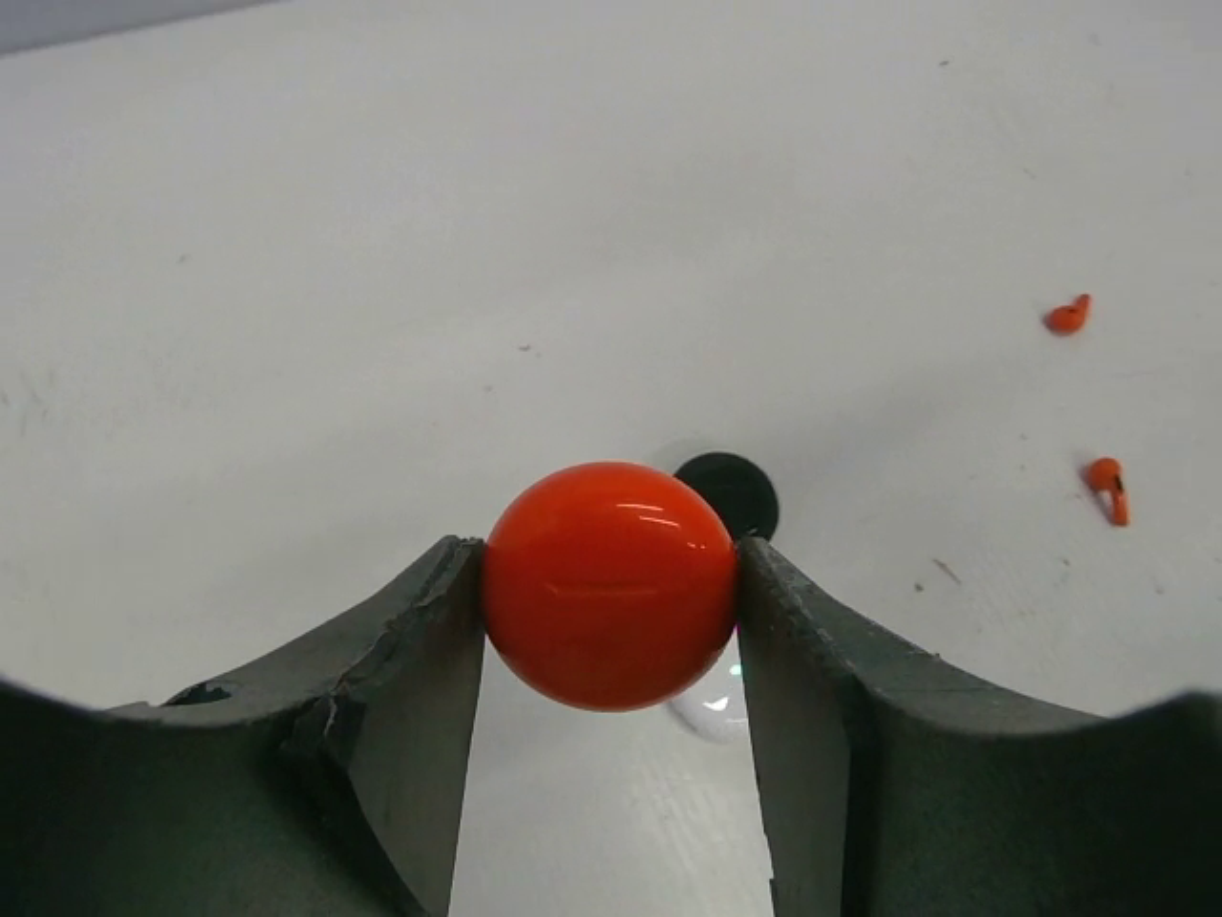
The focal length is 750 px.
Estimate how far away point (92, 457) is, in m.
0.318
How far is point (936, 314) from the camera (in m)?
0.387
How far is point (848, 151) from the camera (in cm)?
43.5
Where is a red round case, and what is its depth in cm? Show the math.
Location: (610, 581)
Opposite edges: (484, 587), (734, 587)
Apparent span = 734 - 484 = 250 px
True span ~ 4.5 cm
Distance from the camera = focal length * true span / apparent span = 750 * 4.5 / 250 = 13.5 cm
